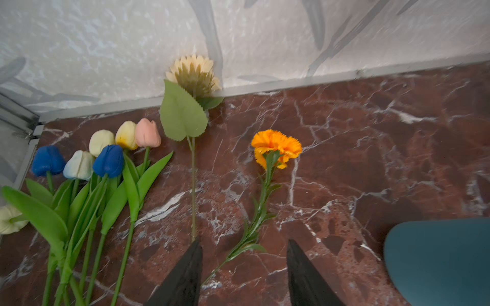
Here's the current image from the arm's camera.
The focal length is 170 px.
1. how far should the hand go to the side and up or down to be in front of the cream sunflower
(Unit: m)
Left 0.084 meters and up 0.068 meters
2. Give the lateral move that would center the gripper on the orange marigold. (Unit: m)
Right 0.047 meters
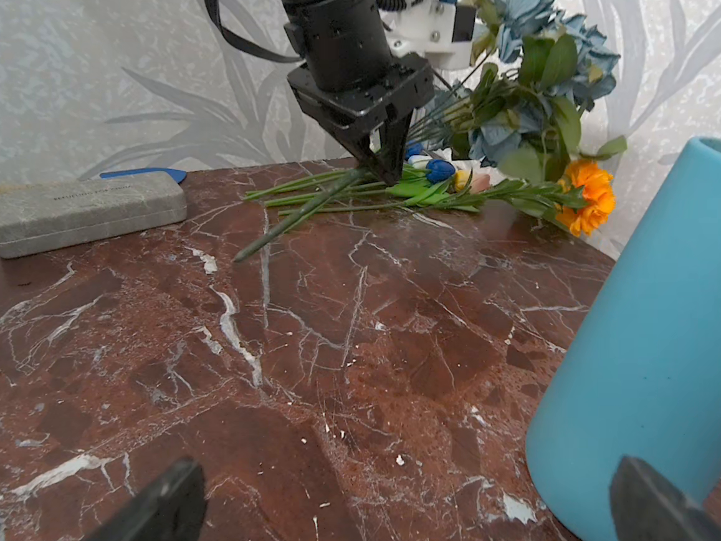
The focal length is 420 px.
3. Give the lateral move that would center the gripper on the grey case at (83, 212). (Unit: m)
Left 0.306 meters
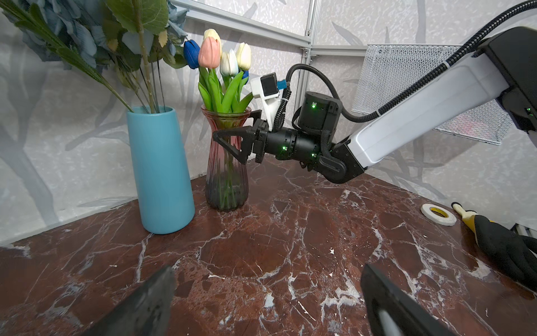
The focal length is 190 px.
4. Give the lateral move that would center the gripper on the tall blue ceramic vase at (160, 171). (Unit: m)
Left 0.177 meters
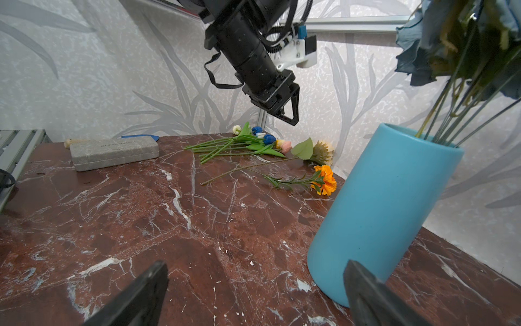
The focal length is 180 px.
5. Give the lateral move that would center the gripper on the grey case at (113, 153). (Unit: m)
Left 0.307 meters
